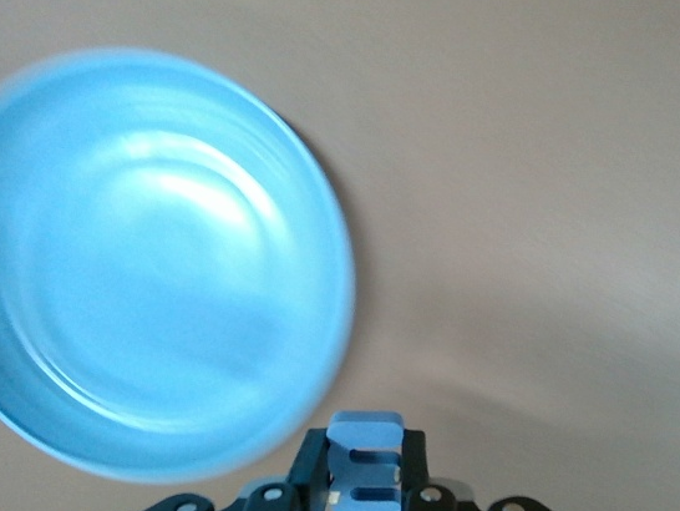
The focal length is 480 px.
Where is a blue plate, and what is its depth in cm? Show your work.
Pixel: (172, 266)
Endpoints: (172, 56), (172, 480)
Apparent size = 480 - 56 = 424 px
True size ≈ 19.6 cm
Depth = focal length · true size / apparent size = 480 · 19.6 / 424 = 22.2 cm
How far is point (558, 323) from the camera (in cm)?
24.9
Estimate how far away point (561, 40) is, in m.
0.232
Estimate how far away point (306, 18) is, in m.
0.232
